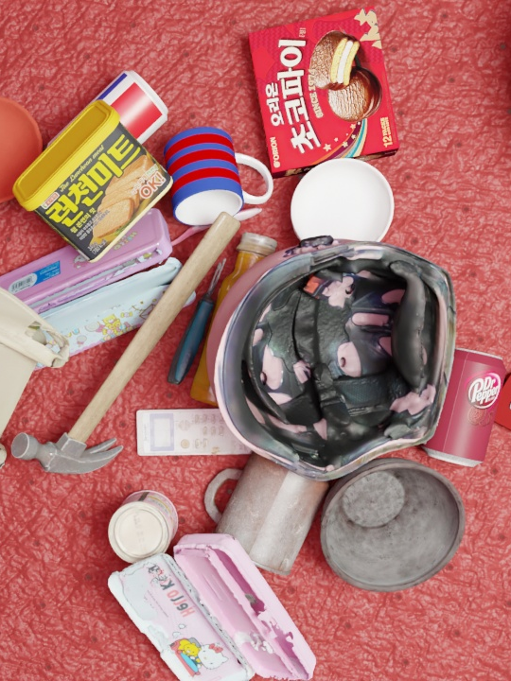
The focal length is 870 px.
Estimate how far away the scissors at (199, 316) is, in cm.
93.6
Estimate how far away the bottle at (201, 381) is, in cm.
93.0
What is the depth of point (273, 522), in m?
0.87
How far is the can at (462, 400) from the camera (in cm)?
89.1
